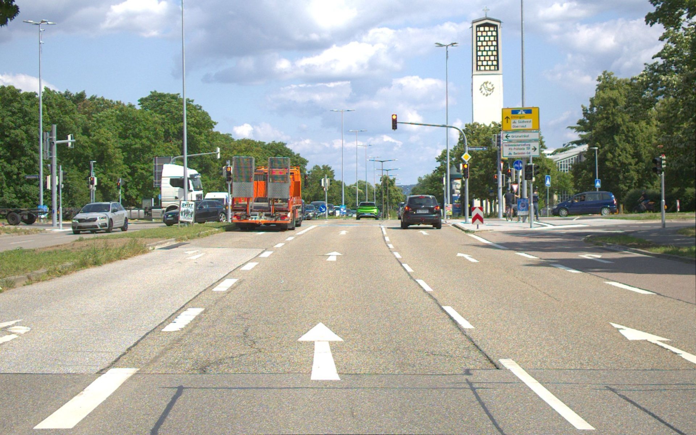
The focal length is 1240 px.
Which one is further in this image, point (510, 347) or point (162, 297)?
point (162, 297)

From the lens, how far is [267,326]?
1496 cm

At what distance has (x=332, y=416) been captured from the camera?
28.8 feet

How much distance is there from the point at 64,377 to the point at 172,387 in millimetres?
1253

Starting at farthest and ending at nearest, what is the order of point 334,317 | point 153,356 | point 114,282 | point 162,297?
point 114,282
point 162,297
point 334,317
point 153,356

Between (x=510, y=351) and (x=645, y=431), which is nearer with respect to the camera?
(x=645, y=431)

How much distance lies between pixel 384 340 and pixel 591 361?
250 cm

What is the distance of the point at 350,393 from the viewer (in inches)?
386

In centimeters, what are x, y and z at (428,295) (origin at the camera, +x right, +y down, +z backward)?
(133, 132, -1992)

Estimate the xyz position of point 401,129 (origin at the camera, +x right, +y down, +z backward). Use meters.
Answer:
(3.03, -4.50, -67.63)

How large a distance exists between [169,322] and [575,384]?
6399 millimetres

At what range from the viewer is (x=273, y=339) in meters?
13.6

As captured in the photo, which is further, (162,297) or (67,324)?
(162,297)

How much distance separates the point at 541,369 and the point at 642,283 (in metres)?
12.9

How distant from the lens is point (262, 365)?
11536 mm

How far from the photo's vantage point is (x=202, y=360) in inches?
465

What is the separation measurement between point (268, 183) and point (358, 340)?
158ft

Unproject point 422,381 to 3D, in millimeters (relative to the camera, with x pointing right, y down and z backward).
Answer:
(645, 1413, -10497)

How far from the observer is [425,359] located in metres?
12.0

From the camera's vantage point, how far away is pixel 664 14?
3671 cm

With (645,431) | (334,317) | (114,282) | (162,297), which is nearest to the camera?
(645,431)

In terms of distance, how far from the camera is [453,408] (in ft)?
29.9

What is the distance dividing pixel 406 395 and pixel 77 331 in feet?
19.1
